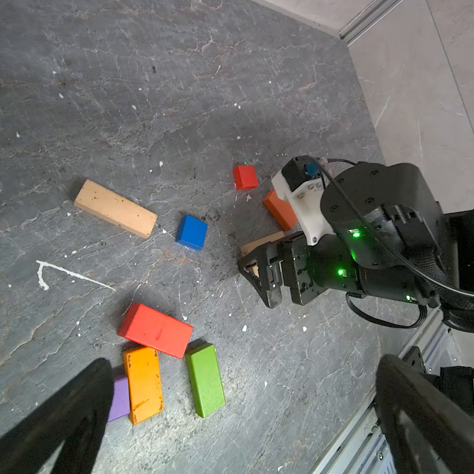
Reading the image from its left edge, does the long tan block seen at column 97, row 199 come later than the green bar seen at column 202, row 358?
No
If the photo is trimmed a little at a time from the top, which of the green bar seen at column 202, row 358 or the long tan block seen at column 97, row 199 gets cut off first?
The long tan block
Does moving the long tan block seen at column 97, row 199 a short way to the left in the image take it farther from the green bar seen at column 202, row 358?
Yes
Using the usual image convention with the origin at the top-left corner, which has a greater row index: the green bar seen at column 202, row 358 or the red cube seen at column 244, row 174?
The green bar
